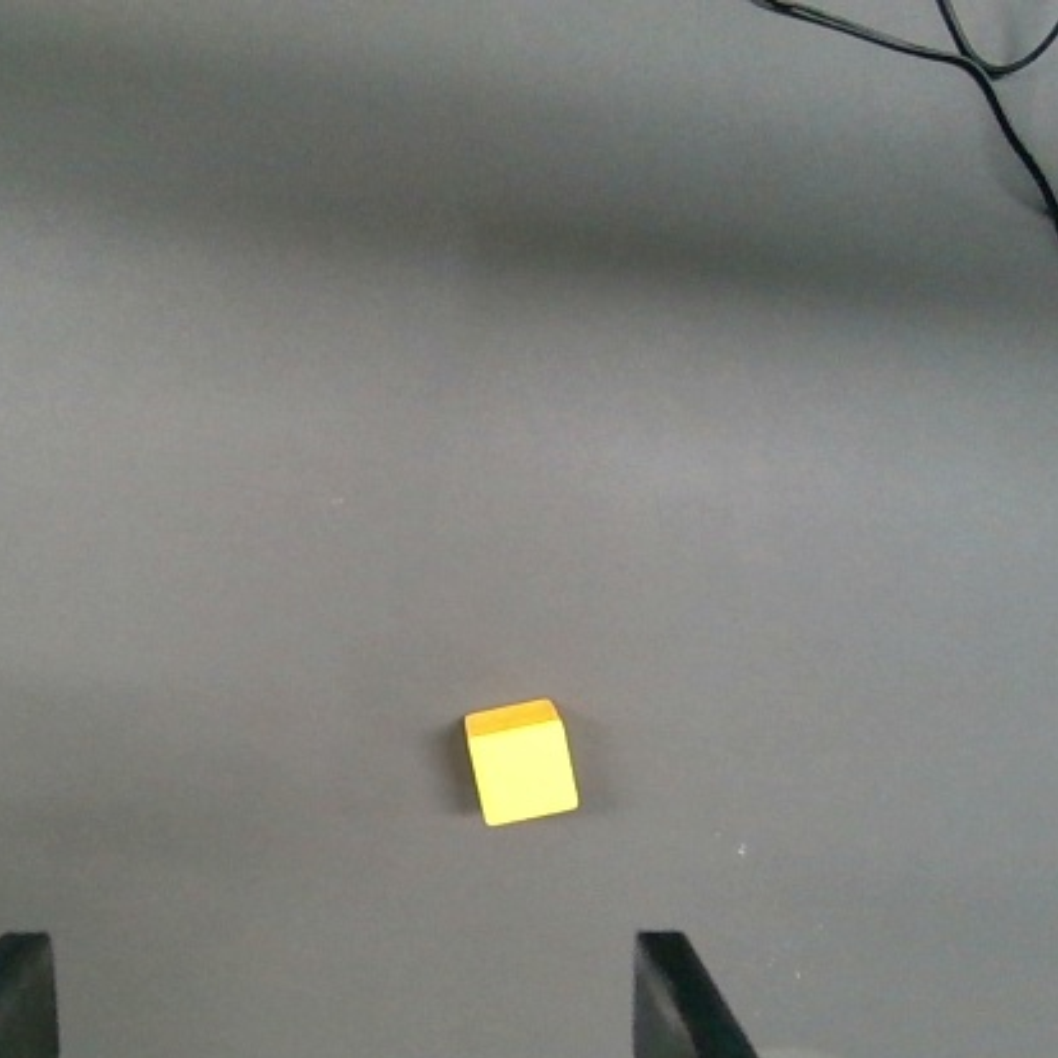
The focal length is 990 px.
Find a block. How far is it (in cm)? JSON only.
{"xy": [520, 762], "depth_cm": 51.7}
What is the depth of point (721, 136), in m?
0.516
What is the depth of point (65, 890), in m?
0.585
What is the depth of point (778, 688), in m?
0.561
